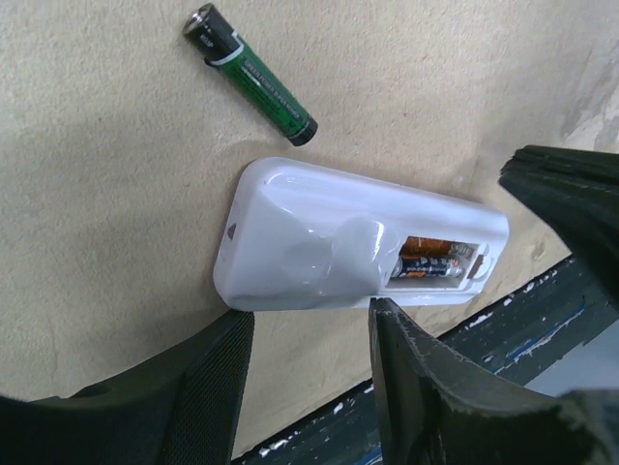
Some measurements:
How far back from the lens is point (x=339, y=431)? I'd say 21.8 cm.
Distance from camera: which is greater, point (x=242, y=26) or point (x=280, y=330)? Point (x=280, y=330), it's more distant.
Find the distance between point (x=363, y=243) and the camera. 13.6 cm.
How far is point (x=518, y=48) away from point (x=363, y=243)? They're about 10.5 cm apart.
